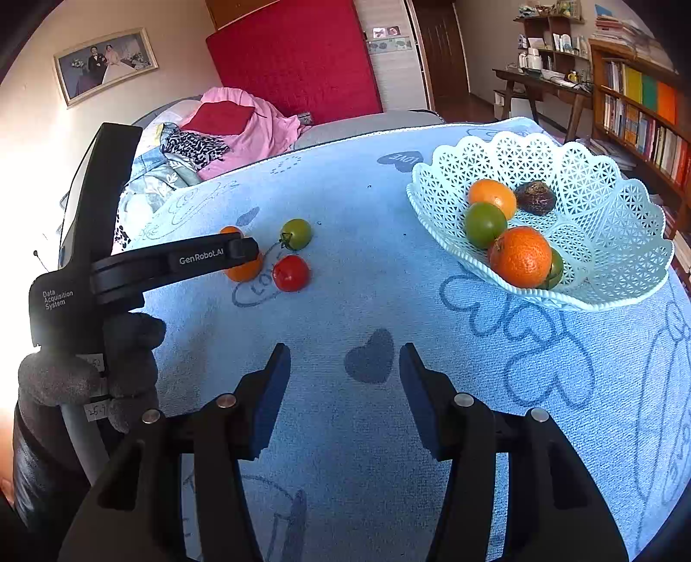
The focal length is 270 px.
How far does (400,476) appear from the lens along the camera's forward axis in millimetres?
106

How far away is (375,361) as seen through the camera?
15.5 cm

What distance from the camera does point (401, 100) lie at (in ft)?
8.335

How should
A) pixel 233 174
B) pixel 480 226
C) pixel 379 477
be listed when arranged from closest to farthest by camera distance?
pixel 379 477 < pixel 480 226 < pixel 233 174

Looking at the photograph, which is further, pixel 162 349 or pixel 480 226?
pixel 162 349

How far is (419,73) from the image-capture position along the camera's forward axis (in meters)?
2.293

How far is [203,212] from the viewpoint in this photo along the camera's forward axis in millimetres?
367

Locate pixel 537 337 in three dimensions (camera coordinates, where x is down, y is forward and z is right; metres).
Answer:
(0.033, 0.128, 0.119)

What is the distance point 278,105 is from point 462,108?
8.449 ft

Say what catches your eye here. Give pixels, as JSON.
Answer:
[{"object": "pale lattice basket", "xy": [605, 241]}]

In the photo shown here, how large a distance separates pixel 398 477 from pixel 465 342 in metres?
0.086

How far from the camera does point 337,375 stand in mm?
155

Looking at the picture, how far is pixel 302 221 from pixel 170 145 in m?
1.284

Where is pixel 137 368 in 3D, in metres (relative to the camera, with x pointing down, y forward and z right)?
(0.048, 0.113, -0.117)

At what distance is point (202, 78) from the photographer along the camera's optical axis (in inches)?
78.81

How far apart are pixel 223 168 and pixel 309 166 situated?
0.919m

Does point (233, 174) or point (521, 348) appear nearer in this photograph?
point (521, 348)

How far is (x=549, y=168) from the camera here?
186 mm
